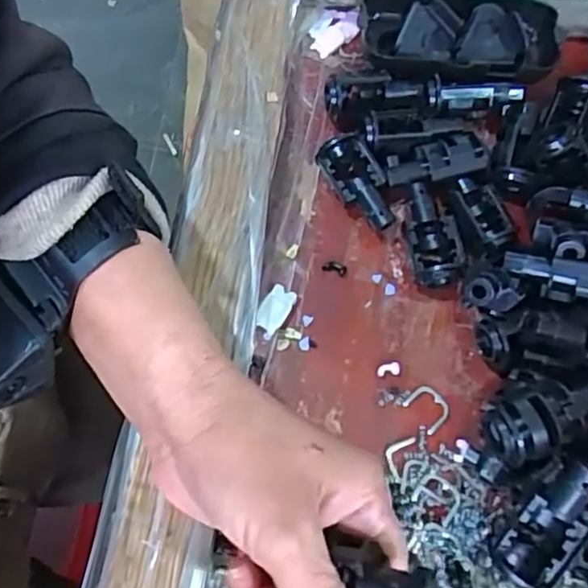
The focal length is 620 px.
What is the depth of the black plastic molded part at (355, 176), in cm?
32.4
